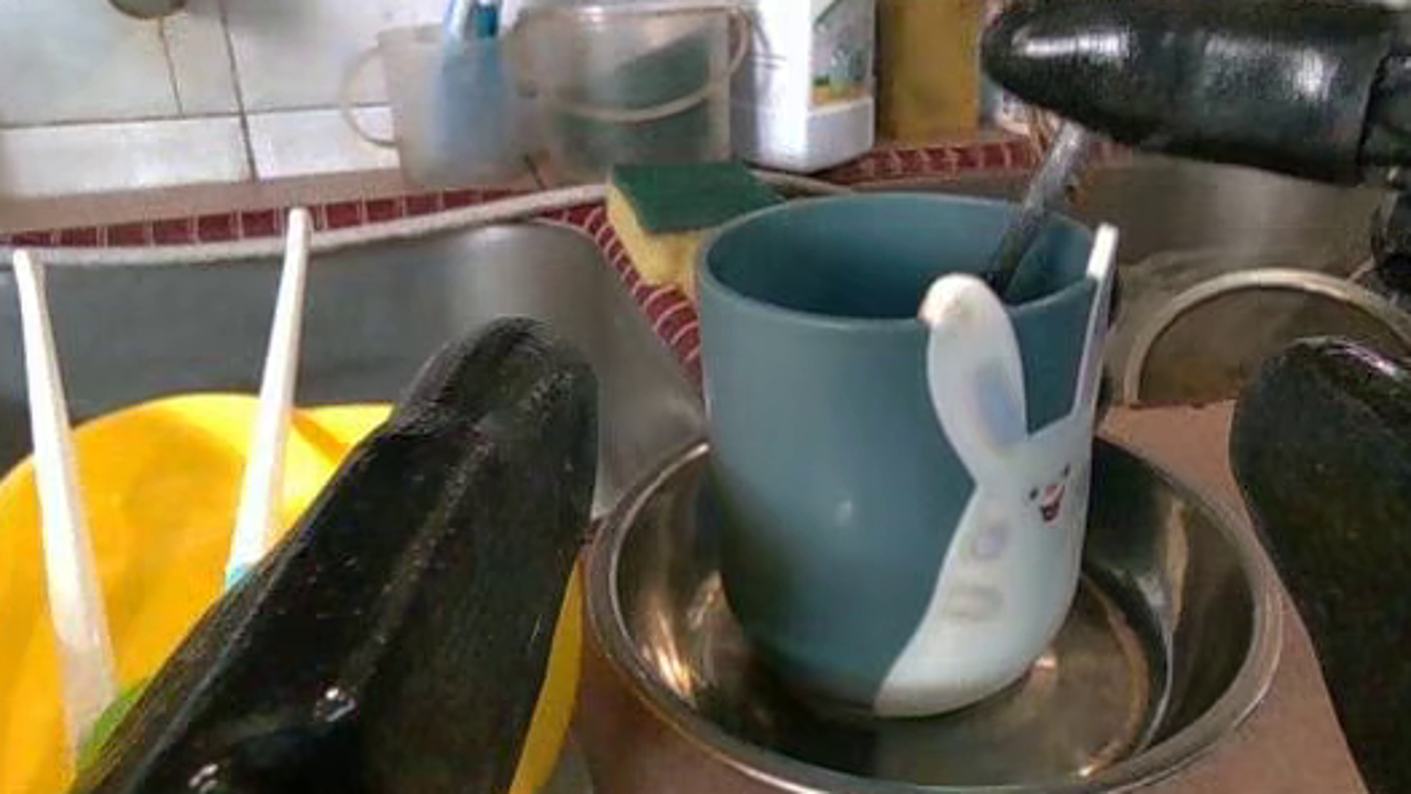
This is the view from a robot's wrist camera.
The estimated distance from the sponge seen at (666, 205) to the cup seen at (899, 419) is 0.307 meters.
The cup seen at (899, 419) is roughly 0.077 meters across.
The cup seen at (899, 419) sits 0.191 meters from the camera.
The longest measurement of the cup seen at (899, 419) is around 0.118 meters.
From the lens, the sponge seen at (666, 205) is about 0.478 meters away.
